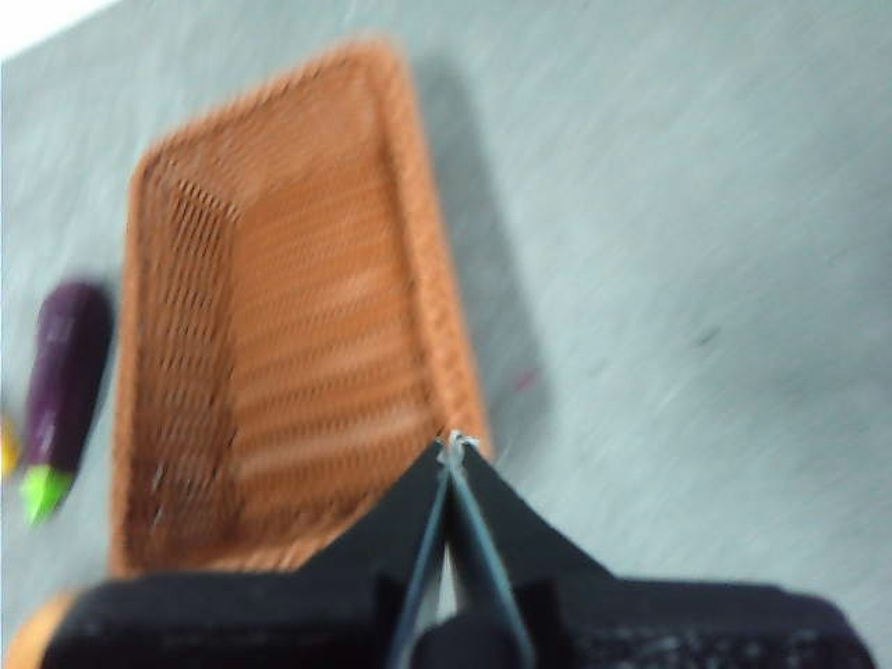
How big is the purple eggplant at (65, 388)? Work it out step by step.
True size ≈ 15.4 cm
Opposite edges: (49, 511), (80, 282)
Size in pixels = √((80 − 49)² + (511 − 282)²) = 231 px
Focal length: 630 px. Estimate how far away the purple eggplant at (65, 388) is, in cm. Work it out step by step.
Distance from the camera = focal length × true size / size in pixels = 630 × 15.4 / 231 = 42.0 cm
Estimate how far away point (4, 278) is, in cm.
52.7
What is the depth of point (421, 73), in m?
0.44
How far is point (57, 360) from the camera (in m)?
0.41
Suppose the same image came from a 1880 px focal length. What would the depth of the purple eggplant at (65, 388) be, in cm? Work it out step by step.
Distance from the camera = focal length × true size / size in pixels = 1880 × 15.4 / 231 = 125.3 cm
